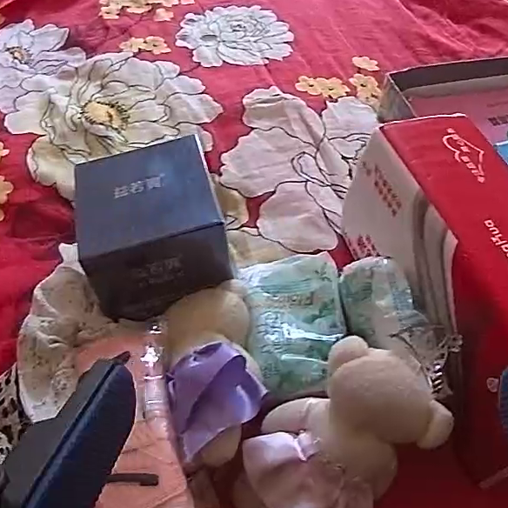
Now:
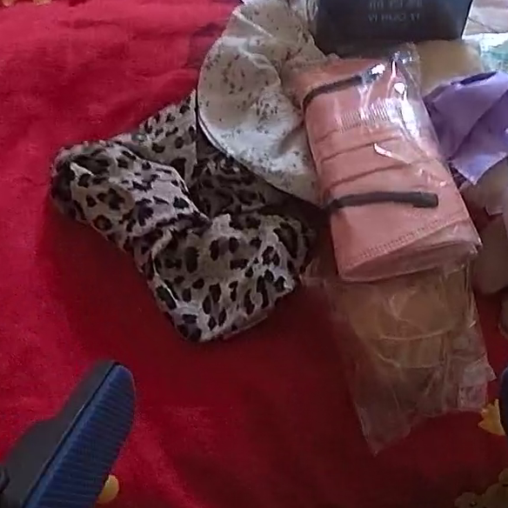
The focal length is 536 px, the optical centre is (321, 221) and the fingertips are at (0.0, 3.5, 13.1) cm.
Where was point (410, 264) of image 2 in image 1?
out of view
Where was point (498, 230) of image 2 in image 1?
[246, 476]
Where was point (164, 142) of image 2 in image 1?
out of view
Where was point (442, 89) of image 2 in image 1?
[185, 359]
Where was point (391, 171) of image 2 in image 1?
[125, 455]
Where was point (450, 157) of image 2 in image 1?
[181, 431]
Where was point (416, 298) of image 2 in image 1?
out of view
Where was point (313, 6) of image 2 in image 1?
[90, 284]
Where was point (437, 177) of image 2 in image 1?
[158, 458]
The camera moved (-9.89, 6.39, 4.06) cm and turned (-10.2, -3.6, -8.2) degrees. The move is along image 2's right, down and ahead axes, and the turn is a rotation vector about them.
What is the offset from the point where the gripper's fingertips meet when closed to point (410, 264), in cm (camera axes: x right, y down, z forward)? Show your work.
Match in image 1: out of view, so can't triangulate
Estimated depth ≈ 16.1 cm
Right of the camera = (x − centre x) × depth ÷ focal length = (410 − 321) × 16.1 ÷ 536 = 2.7 cm
Down from the camera = (y − centre y) × depth ÷ focal length = (264 − 221) × 16.1 ÷ 536 = 1.3 cm
From the fingertips = (right, down, depth) − fingertips = (2.7, 1.3, 16.1) − (0.0, 3.5, 13.1) = (2.7, -2.2, 3.0) cm
If I closed now, would that point be between the fingertips? no
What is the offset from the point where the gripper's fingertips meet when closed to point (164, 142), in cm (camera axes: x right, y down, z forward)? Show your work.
Match in image 1: out of view, so can't triangulate
Estimated depth ≈ 20.6 cm
Right of the camera ≈ -6.2 cm
Down from the camera ≈ -3.2 cm
From the fingertips = (right, down, depth) − fingertips = (-6.2, -3.2, 20.6) − (0.0, 3.5, 13.1) = (-6.2, -6.7, 7.5) cm
If I closed now, would that point be between the fingertips? no
